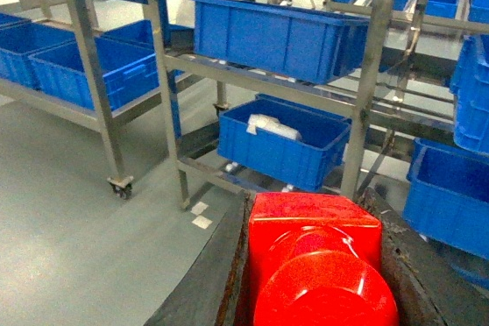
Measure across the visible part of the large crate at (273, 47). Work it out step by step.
Actual span ≈ 17.7 cm
Endpoints: (270, 70), (280, 6)
Span in pixels = √((280 − 270)² + (70 − 6)²) = 65 px
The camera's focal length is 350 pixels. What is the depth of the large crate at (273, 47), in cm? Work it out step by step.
Depth = focal length × actual span / span in pixels = 350 × 17.7 / 65 = 95.3 cm
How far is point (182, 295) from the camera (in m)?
0.063
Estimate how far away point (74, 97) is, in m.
1.405
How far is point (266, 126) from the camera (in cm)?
122.4
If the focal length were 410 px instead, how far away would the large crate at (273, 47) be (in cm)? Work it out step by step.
Depth = focal length × actual span / span in pixels = 410 × 17.7 / 65 = 111.6 cm
